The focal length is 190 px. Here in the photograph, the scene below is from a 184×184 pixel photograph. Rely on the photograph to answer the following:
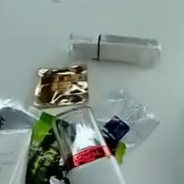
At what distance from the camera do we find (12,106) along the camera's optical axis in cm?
20.9

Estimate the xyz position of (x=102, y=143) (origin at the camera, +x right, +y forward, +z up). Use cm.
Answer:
(0.8, 14.7, -4.1)

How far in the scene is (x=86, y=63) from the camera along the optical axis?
25.6 centimetres

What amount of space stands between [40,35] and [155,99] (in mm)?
212

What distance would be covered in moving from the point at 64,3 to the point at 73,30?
0.118 meters

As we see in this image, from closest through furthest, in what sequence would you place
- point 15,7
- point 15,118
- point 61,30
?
point 15,118 < point 61,30 < point 15,7

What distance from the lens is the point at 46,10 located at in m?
0.362

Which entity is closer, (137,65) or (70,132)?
(70,132)

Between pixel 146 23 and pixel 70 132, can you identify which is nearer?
pixel 70 132

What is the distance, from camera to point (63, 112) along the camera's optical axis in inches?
8.05

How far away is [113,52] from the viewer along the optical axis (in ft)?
0.808

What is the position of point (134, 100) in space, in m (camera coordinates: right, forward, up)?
(0.049, 0.216, -0.009)

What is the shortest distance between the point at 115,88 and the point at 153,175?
112 millimetres

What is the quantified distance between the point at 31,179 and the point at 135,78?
169 millimetres

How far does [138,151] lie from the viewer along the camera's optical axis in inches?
6.97

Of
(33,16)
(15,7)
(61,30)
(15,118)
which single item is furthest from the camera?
(15,7)

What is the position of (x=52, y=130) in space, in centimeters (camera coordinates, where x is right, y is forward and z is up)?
(-4.1, 18.7, -3.9)

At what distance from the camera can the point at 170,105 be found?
212 mm

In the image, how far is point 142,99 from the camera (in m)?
0.217

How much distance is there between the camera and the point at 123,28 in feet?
1.026

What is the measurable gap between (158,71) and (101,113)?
0.104 metres

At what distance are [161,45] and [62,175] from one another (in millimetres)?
243

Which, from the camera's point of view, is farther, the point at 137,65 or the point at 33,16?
the point at 33,16
